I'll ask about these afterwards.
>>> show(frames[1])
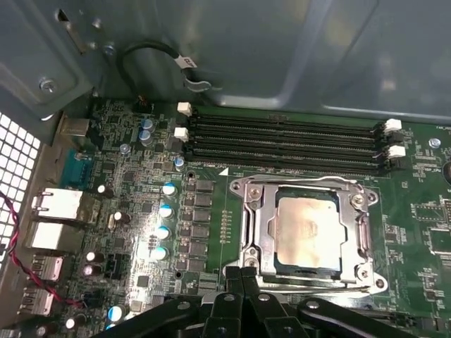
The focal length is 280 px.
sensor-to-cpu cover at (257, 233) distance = 17.7 cm.
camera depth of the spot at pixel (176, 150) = 18.3 cm.
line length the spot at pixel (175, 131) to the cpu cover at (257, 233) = 8.5 cm.
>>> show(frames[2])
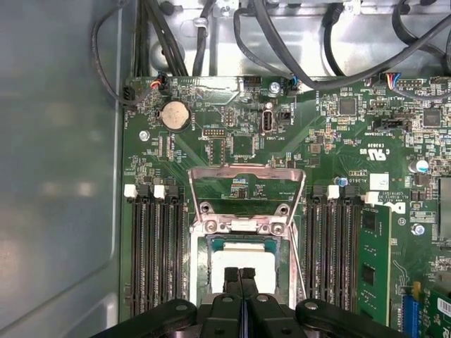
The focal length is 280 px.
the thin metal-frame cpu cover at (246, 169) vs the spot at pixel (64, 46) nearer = The spot at pixel (64, 46).
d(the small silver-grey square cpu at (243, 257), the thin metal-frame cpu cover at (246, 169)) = 5.9 cm.
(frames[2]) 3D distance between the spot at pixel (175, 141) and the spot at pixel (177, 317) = 13.0 cm.
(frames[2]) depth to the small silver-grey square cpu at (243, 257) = 18.8 cm.
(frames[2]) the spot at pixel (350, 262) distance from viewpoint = 19.1 cm.
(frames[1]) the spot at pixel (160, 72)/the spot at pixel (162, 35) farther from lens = The spot at pixel (160, 72).
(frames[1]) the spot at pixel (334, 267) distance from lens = 17.0 cm.
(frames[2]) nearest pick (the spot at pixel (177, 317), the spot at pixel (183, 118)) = The spot at pixel (177, 317).
